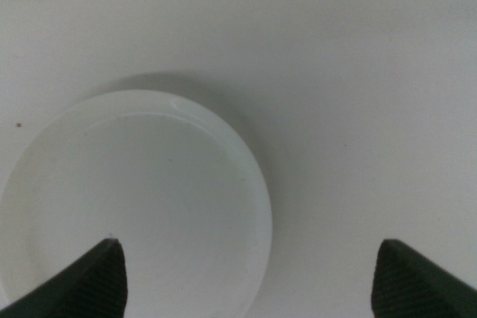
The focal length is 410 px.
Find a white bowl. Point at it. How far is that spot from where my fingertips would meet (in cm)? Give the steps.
Where the fingertips would meet: pixel (250, 270), depth ≈ 11.9 cm
White bowl: pixel (133, 203), depth ≈ 28.9 cm
Forward = object depth − fingertip depth = 28.9 − 11.9 = 17.0 cm
Right of the fingertips ≈ -7.3 cm
Down from the fingertips ≈ -0.2 cm
Distance = √(forward² + right² + down²) = √(17.0² + (-7.3)² + (-0.2)²) = 18.5 cm
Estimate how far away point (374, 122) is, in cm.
28.8
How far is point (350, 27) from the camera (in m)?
0.300
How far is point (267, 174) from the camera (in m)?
0.288
